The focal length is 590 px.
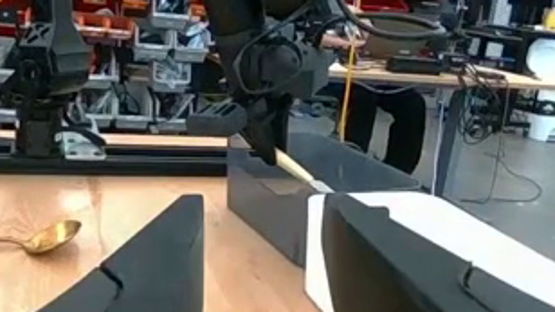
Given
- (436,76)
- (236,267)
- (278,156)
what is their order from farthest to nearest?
(436,76) > (278,156) > (236,267)

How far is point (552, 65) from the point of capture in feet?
16.292

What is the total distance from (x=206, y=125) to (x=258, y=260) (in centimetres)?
13.9

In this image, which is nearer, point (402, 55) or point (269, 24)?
point (269, 24)

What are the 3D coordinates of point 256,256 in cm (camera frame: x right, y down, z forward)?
(-2.2, 9.7, 57.2)

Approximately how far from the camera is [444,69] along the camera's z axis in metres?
2.903

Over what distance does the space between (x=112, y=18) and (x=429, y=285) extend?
237.5 cm

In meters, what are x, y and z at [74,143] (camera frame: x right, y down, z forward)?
(-0.258, -0.016, 0.717)

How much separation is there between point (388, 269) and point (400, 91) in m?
3.130

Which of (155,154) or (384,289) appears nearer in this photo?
(384,289)

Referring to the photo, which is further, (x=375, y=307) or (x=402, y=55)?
(x=402, y=55)

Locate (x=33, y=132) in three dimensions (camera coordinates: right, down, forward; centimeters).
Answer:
(-29.6, -2.8, 67.7)

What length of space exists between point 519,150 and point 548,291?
465.0 centimetres

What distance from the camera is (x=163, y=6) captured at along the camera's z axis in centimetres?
224.2

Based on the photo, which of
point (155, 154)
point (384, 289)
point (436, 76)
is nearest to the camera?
point (384, 289)

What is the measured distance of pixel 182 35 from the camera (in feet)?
7.502

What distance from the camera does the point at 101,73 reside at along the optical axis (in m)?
2.315

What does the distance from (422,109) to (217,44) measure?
9.076ft

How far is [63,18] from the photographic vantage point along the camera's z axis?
2.133 feet

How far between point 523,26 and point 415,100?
8.649ft

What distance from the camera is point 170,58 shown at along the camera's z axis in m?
2.269

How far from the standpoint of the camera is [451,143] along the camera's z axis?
3.219 m

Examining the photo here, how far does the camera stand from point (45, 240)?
50.5 centimetres
